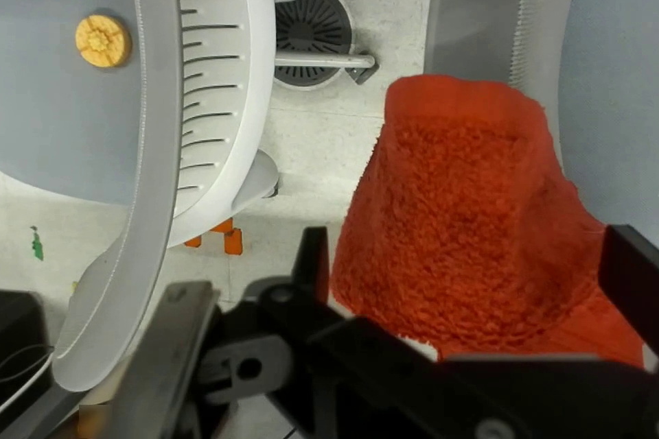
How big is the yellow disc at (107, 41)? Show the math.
Physical size ≈ 7.5 cm
Opposite edges: (75, 41), (130, 41)
Size in the image = 130 − 75 = 55 px
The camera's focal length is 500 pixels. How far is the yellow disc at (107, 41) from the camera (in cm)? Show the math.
Distance from the camera = focal length × physical size ÷ size in the image = 500 × 7.5 ÷ 55 = 68.2 cm
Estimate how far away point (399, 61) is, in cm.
112.2
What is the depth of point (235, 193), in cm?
71.0
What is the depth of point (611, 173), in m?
0.623
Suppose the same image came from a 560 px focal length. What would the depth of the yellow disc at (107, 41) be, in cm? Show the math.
Distance from the camera = focal length × physical size ÷ size in the image = 560 × 7.5 ÷ 55 = 76.4 cm
